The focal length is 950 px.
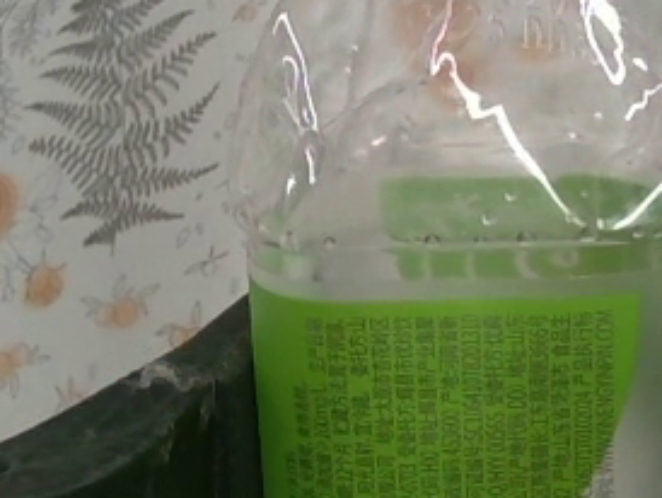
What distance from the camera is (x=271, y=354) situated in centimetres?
10.3

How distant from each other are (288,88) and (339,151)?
1.0 centimetres

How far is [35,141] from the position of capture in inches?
19.16

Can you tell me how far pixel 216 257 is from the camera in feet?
1.439

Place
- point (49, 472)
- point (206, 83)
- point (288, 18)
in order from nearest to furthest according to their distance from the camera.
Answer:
point (49, 472)
point (288, 18)
point (206, 83)

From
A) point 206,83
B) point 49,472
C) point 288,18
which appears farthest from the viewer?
point 206,83

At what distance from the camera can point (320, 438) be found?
9.9cm

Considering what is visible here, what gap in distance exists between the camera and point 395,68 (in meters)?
0.094

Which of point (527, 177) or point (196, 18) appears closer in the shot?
point (527, 177)

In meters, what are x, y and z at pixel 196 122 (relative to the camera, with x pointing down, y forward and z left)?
(-0.061, 0.464, 0.063)

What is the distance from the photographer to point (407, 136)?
92 millimetres

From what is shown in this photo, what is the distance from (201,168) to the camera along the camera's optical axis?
455mm

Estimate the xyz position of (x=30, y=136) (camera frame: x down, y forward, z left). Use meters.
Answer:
(-0.056, 0.488, 0.146)

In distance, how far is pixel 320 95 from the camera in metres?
0.097

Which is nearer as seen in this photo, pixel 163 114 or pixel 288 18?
pixel 288 18

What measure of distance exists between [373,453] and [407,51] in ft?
0.132

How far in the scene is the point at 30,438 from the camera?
94 mm

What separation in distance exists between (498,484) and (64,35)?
0.456 metres

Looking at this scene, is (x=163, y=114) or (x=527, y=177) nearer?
(x=527, y=177)

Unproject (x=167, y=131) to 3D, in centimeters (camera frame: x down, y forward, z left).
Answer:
(-5.7, 46.7, 7.7)

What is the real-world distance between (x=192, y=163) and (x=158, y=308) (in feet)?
0.229

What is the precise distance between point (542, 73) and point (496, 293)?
0.022m
